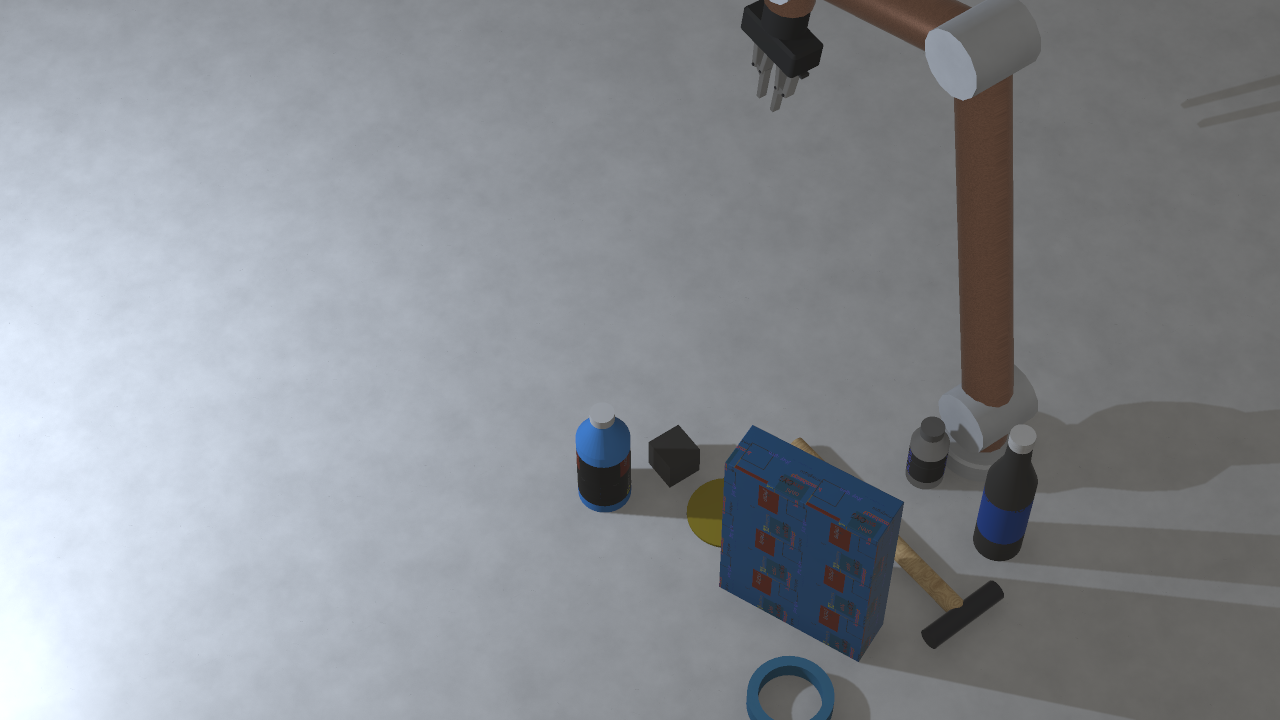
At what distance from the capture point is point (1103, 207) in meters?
2.969

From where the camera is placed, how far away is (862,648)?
2.539 metres

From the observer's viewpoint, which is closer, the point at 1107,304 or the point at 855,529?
the point at 855,529

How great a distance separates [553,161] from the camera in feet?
9.923

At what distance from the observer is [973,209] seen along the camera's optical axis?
2.404m

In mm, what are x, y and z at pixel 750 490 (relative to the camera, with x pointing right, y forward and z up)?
(123, 2410, -146)

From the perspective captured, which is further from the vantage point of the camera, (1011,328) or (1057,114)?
(1057,114)

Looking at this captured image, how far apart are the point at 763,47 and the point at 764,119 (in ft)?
1.365

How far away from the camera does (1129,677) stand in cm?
254.4

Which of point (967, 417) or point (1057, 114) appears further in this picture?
point (1057, 114)

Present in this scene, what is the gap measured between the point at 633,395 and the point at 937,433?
0.407m

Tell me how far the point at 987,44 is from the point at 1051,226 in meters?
0.756

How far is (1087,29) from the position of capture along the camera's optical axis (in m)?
3.170

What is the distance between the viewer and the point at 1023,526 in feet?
8.492

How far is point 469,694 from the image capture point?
2.536m

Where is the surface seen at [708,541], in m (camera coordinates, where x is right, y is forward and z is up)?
(0.084, 2.653, -0.223)

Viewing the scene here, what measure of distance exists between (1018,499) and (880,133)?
0.721 metres
